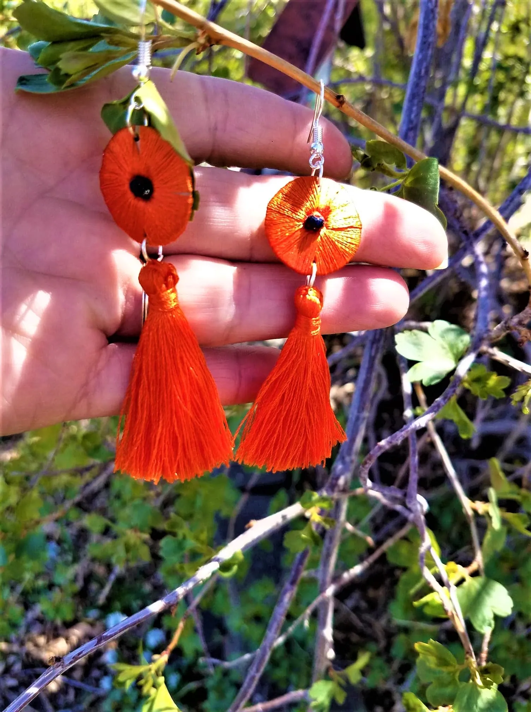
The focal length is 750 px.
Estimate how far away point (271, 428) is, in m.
0.16
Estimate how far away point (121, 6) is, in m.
0.13
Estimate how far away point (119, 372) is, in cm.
17.1
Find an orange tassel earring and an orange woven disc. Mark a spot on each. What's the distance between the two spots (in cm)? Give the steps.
Orange tassel earring: at (167, 339), depth ≈ 15.9 cm
Orange woven disc: at (147, 186), depth ≈ 14.8 cm
Gap across the image ≈ 3.0 cm
Depth gap = 15.9 - 14.8 = 1.1 cm
Straight-line distance = √(gap across the image² + depth gap²) = √(3.0² + 1.1²) = 3.2 cm
